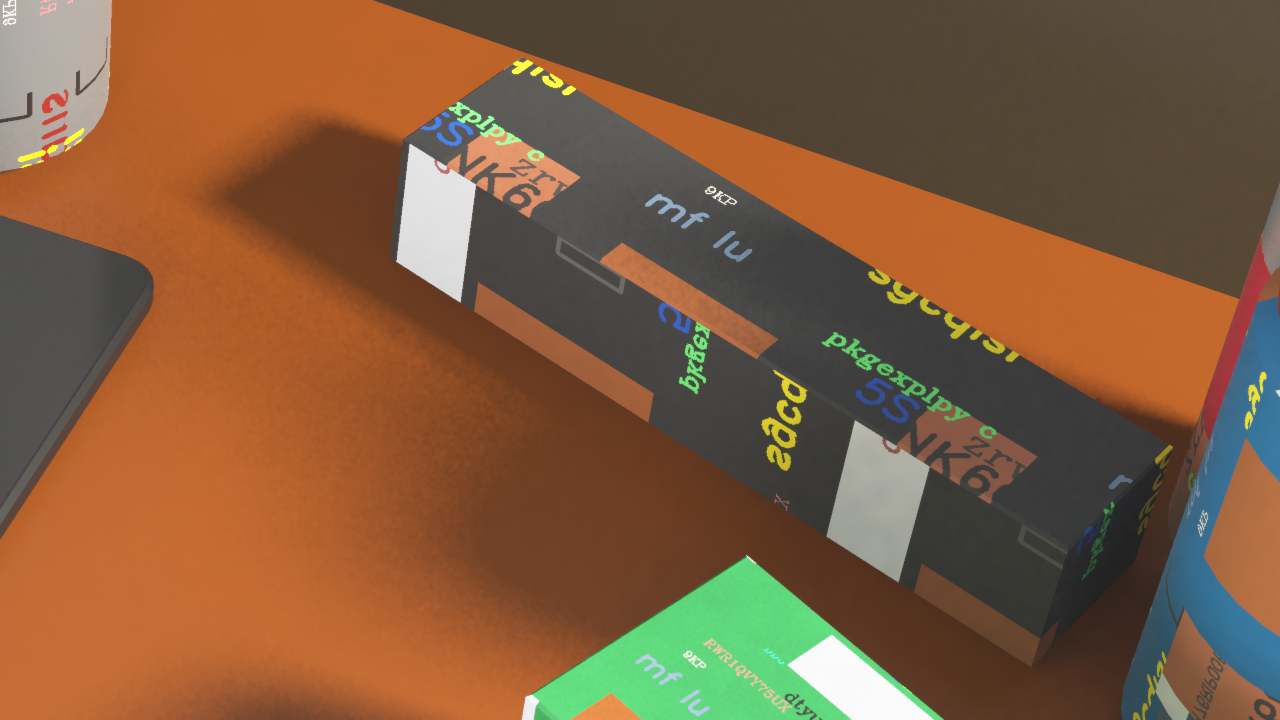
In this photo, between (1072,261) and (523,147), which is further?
(1072,261)

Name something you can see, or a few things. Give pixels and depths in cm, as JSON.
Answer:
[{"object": "box", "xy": [778, 357], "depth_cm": 80.4}]

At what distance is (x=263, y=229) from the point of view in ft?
2.863

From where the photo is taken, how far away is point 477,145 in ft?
2.770

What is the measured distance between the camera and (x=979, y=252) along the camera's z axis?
35.55 inches

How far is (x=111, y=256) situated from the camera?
84.6 centimetres

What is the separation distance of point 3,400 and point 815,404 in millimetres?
189

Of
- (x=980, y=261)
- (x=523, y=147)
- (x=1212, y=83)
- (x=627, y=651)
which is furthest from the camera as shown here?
(x=1212, y=83)

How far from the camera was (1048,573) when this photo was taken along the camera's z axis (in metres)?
0.778

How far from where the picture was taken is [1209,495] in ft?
2.382

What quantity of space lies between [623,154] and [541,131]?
0.021 m

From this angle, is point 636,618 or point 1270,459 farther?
point 636,618

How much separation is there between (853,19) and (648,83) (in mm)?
79

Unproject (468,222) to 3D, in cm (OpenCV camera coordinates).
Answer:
(-4.2, -3.4, 84.4)

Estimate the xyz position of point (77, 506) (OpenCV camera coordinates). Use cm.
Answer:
(-13.0, 3.4, 79.6)

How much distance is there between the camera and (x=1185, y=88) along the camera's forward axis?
1.029m

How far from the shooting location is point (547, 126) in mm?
853

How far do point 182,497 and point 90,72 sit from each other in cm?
12.7
